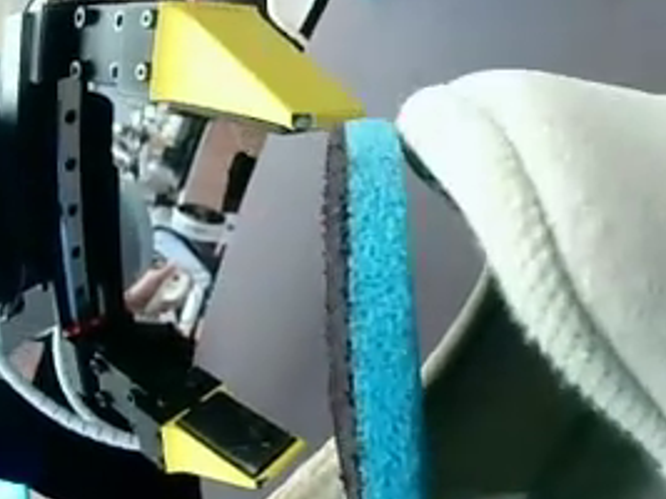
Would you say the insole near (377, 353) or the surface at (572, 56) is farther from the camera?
Comparing the insole near (377, 353) with the surface at (572, 56), the object at greater depth is the surface at (572, 56).
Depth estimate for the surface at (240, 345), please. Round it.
The range from the camera to the surface at (240, 345) is 61 cm.
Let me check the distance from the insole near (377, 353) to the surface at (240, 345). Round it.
Going straight from the insole near (377, 353) to the surface at (240, 345) covers 58 cm.
